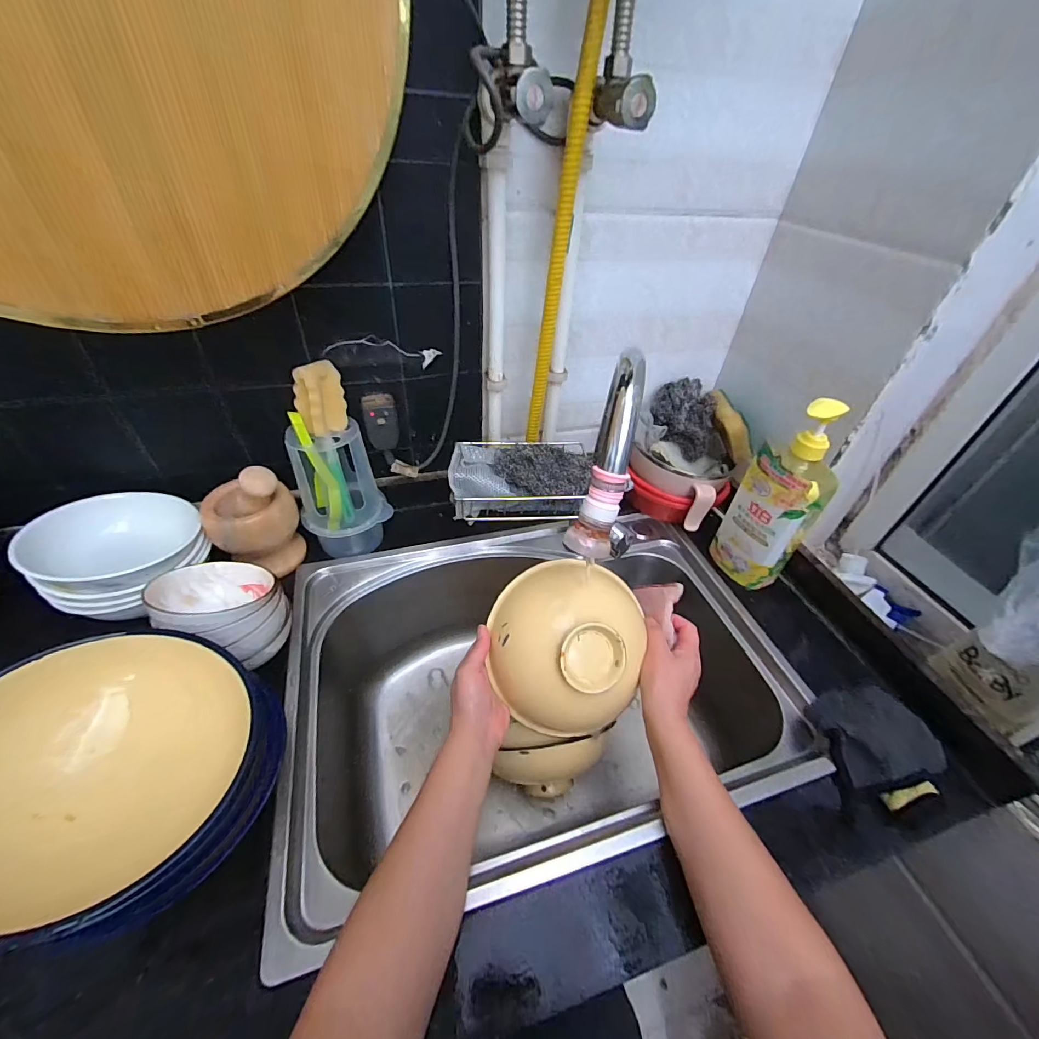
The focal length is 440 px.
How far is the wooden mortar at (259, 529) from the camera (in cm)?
56.8
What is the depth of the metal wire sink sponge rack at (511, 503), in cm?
55.4
